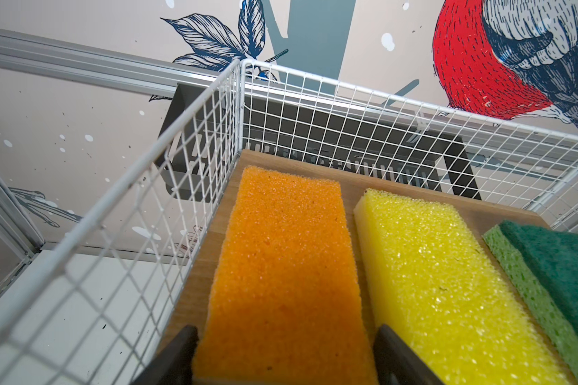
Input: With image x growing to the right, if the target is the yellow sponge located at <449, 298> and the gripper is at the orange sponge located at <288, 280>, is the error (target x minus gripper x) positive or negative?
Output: Positive
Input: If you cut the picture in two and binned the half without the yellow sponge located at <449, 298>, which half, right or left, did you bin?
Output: Left
